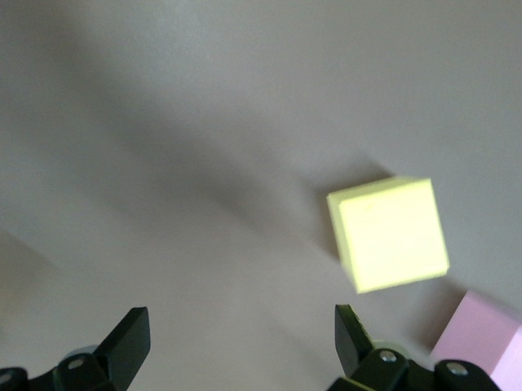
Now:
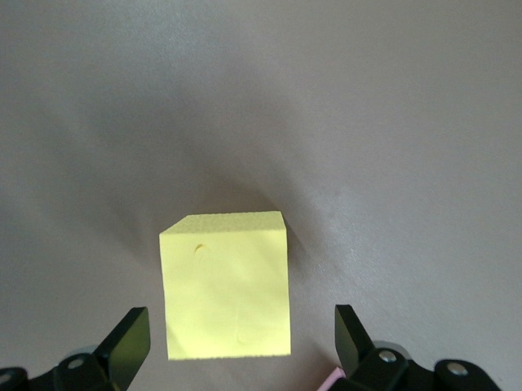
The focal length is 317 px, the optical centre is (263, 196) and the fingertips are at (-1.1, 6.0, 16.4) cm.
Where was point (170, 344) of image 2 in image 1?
[359, 279]
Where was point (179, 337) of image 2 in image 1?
[365, 271]
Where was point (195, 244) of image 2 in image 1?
[367, 204]
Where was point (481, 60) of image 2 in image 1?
out of view
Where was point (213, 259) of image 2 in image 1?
[382, 211]
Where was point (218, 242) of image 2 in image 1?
[383, 199]
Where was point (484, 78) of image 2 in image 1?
out of view
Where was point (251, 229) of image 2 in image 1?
[403, 186]
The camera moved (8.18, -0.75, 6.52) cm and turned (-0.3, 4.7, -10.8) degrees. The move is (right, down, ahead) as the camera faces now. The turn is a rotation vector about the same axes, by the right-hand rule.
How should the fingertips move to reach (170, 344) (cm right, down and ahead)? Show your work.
Same point in image 1: (359, 279)
Lens distortion: small
Without the rotation = (359, 279) rotated by (0.3, -4.7, 10.8) degrees = (315, 289)
Shift in x = 315 − 170 = 145 px
Pixels from centre = 315 − 263 = 52 px
Depth = (focal length × move right − pixels from centre × move ahead) ÷ shift = (317 × 8.18 − 52 × 6.52) ÷ 145 = (2593.06 − 339.04) ÷ 145 = 2254.02 ÷ 145 = 15.5 cm
Right of the camera = (x − centre x) × depth ÷ focal length = (170 − 263) × 15.5 ÷ 317 = -4.5 cm
Down from the camera = (y − centre y) × depth ÷ focal length = (344 − 196) × 15.5 ÷ 317 = 7.2 cm
From the fingertips = (right, down, depth) − fingertips = (-4.5, 7.2, 15.5) − (-1.1, 6.0, 16.4) = (-3.4, 1.2, -0.9) cm
Between the fingers? maybe
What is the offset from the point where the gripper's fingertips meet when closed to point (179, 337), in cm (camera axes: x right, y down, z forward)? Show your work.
Same point in image 1: (365, 271)
Lens distortion: small
Without the rotation = (365, 271) rotated by (0.3, -4.7, 10.8) degrees = (322, 283)
Shift in x = 322 − 179 = 143 px
Pixels from centre = 322 − 263 = 59 px
Depth = (focal length × move right − pixels from centre × move ahead) ÷ shift = (317 × 8.18 − 59 × 6.52) ÷ 143 = (2593.06 − 384.68) ÷ 143 = 2208.38 ÷ 143 = 15.4 cm
Right of the camera = (x − centre x) × depth ÷ focal length = (179 − 263) × 15.4 ÷ 317 = -4.1 cm
Down from the camera = (y − centre y) × depth ÷ focal length = (337 − 196) × 15.4 ÷ 317 = 6.8 cm
From the fingertips = (right, down, depth) − fingertips = (-4.1, 6.8, 15.4) − (-1.1, 6.0, 16.4) = (-3.0, 0.8, -1.0) cm
Between the fingers? maybe
